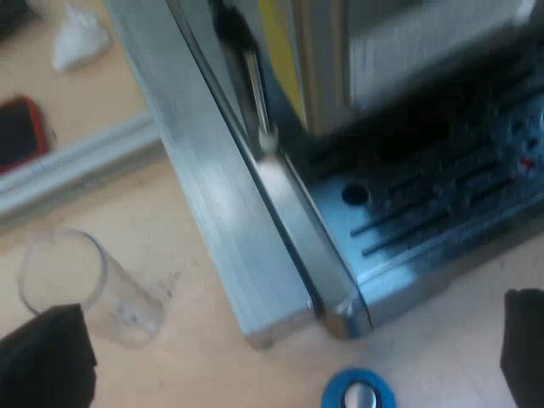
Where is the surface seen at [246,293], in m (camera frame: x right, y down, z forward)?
(-0.022, 0.051, 0.343)

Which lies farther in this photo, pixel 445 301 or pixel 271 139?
pixel 445 301

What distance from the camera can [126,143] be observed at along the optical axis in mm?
437

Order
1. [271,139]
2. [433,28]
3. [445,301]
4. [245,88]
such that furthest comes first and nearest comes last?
1. [445,301]
2. [271,139]
3. [245,88]
4. [433,28]

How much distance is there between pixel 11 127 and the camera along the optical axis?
18.84 inches

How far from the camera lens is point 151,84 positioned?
42.7 cm

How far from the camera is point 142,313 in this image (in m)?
0.359

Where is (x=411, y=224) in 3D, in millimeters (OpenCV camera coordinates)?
(88, 5, 343)

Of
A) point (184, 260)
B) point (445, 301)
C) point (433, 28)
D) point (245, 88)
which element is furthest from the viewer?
point (184, 260)

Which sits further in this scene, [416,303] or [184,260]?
[184,260]

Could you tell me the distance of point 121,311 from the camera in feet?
1.076

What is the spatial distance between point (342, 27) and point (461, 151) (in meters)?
0.252

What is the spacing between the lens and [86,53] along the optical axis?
1.649 ft

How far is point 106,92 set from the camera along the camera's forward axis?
1.628 feet

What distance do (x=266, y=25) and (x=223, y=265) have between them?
220 mm

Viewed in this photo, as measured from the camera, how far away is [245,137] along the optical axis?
38.6 cm

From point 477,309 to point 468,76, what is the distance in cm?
17.1

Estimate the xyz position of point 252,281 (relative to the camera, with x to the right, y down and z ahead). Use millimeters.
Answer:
(-18, 44, 346)

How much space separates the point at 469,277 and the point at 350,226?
10.4 centimetres

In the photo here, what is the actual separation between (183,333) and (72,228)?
5.48 inches

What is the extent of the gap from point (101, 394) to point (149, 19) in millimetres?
312

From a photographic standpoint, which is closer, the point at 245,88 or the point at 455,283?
the point at 245,88

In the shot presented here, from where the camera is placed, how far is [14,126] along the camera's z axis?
479mm
